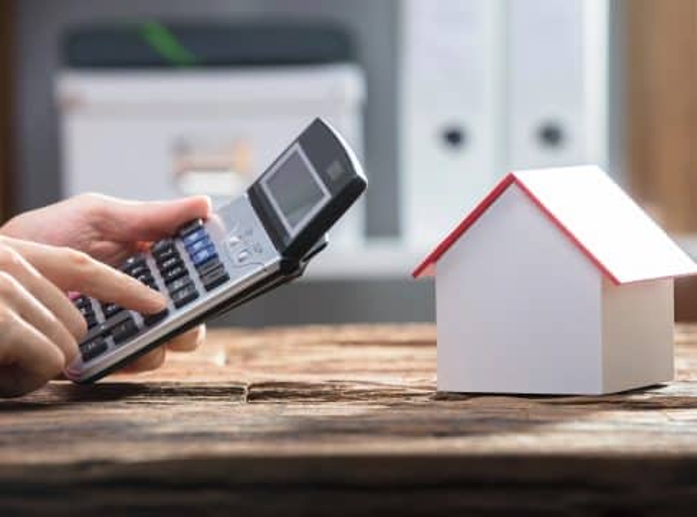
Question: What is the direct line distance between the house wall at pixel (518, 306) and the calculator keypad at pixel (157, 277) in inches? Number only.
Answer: 7.5

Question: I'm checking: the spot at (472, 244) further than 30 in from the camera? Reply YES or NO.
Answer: YES.

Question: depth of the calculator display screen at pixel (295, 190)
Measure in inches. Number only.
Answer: 44.2

